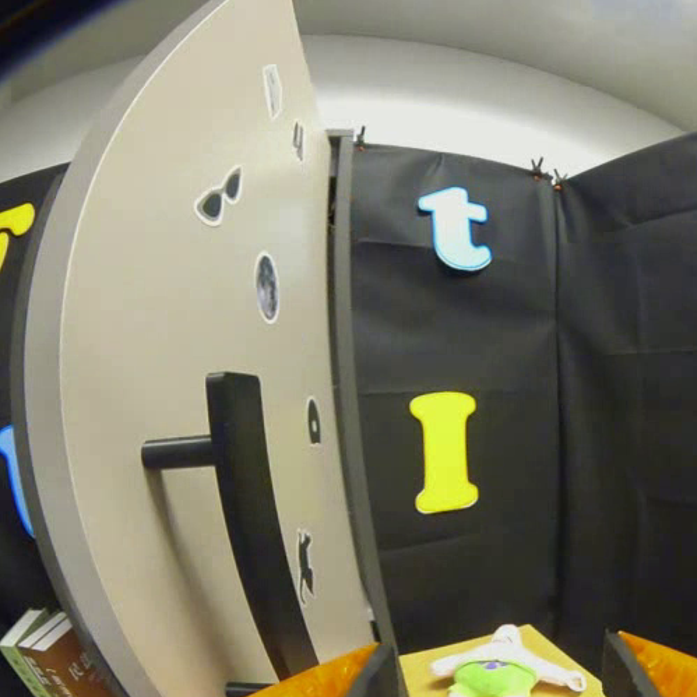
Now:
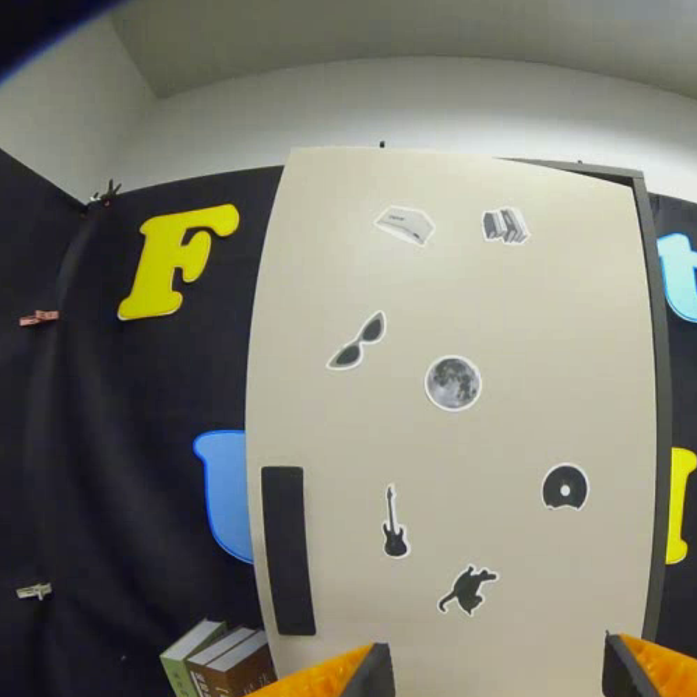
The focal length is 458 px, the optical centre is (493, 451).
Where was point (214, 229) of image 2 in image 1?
[12, 229]
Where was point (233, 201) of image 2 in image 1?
[31, 200]
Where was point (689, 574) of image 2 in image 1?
[490, 519]
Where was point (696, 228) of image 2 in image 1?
[479, 182]
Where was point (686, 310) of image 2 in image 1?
[457, 259]
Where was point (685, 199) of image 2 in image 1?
[472, 155]
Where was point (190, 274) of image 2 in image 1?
out of view
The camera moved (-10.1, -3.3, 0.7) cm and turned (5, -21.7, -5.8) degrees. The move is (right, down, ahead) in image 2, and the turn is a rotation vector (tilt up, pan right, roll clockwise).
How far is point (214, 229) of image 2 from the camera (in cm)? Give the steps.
In image 1: (12, 229)
Lens distortion: too large to triangulate
Estimated depth ≈ 74.6 cm
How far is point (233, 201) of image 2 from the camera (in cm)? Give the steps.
In image 1: (31, 200)
Lens distortion: too large to triangulate
Estimated depth ≈ 75.2 cm
